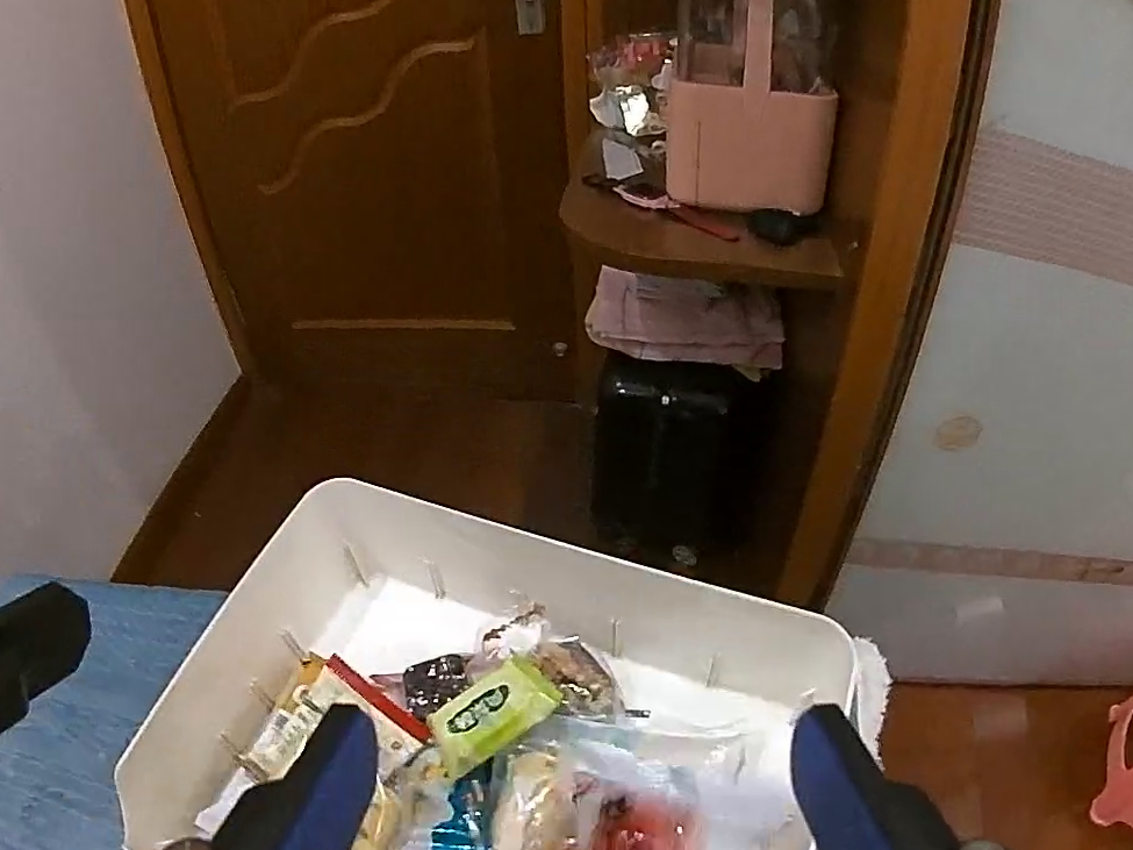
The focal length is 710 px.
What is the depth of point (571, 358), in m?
1.502
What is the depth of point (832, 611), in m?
0.990
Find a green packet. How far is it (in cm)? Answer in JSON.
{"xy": [490, 712], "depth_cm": 35.3}
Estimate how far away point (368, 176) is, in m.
1.229
